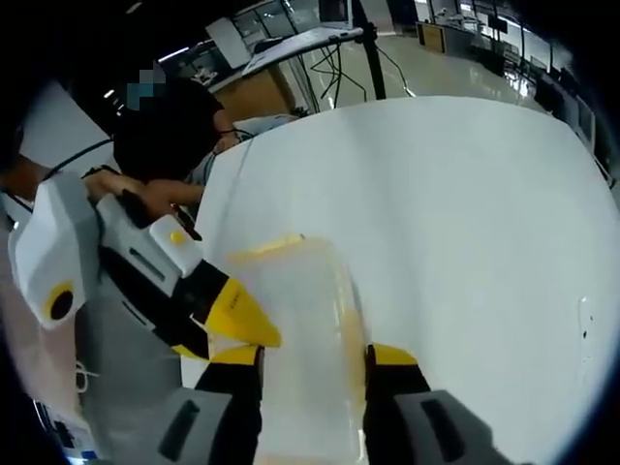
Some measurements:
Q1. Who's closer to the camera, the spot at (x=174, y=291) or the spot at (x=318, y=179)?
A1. The spot at (x=174, y=291).

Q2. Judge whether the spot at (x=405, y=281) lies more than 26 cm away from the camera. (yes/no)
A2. No.

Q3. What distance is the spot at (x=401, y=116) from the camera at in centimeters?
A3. 27.9 cm.

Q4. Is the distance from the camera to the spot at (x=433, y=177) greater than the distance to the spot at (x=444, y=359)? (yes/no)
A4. Yes.

